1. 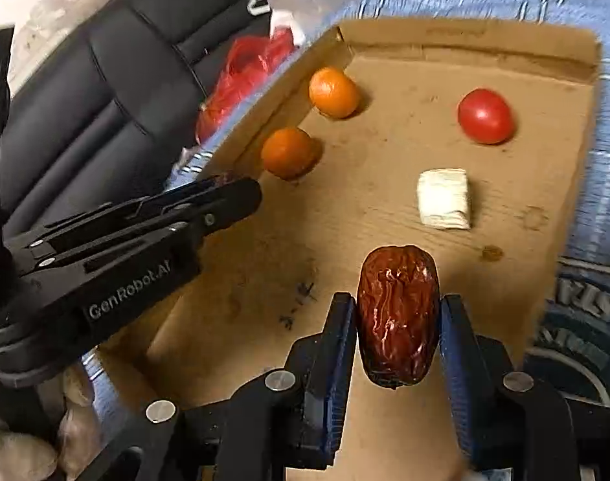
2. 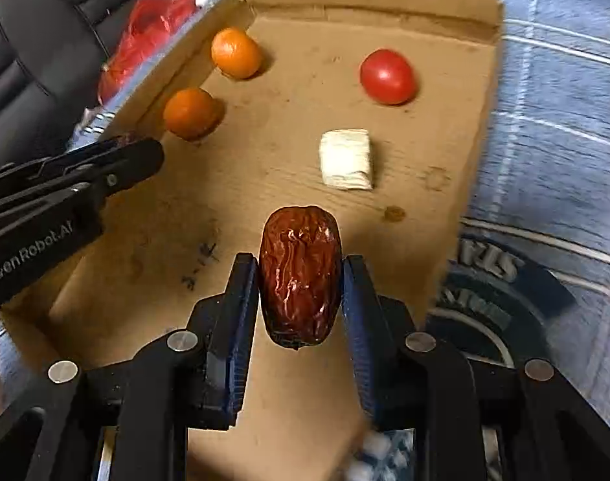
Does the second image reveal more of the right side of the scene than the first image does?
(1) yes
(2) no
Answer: 1
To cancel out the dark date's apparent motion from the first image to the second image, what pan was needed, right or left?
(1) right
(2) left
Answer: 2
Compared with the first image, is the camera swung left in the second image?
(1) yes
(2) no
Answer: 2
